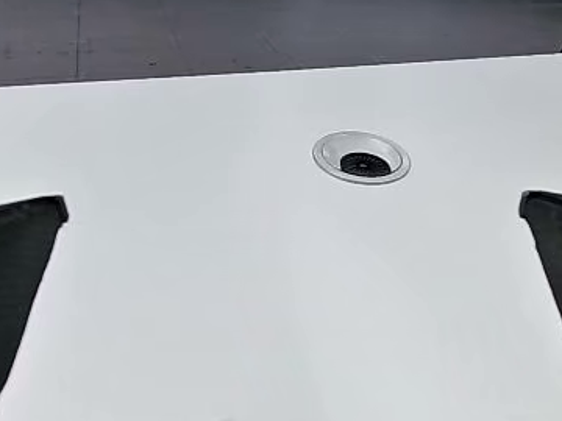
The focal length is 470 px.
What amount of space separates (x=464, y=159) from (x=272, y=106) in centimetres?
14.9

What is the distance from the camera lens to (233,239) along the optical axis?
235 mm

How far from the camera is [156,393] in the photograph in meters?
0.169

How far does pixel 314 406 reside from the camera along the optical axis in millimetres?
164

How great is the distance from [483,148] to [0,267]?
309mm

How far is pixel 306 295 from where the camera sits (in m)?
0.205

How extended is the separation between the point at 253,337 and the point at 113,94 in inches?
10.01

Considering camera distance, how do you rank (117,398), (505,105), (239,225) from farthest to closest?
1. (505,105)
2. (239,225)
3. (117,398)

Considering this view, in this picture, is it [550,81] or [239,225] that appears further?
[550,81]

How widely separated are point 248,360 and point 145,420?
39mm

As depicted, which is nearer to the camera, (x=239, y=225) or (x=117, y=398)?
(x=117, y=398)

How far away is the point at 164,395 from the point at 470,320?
0.406ft

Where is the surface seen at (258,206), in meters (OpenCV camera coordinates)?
(-0.012, -0.002, 0.258)

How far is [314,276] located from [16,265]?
0.464ft

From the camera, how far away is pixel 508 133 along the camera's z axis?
13.49 inches

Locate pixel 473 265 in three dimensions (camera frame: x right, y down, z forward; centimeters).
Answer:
(9.4, 2.7, 22.3)

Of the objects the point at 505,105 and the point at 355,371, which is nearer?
the point at 355,371

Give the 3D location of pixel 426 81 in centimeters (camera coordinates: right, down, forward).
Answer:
(13.3, -11.8, 41.8)

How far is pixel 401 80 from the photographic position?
0.418 m

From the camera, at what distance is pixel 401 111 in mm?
366

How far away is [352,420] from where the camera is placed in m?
0.160

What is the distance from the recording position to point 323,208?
0.258 m

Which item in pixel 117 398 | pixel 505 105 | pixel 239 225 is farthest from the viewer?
pixel 505 105
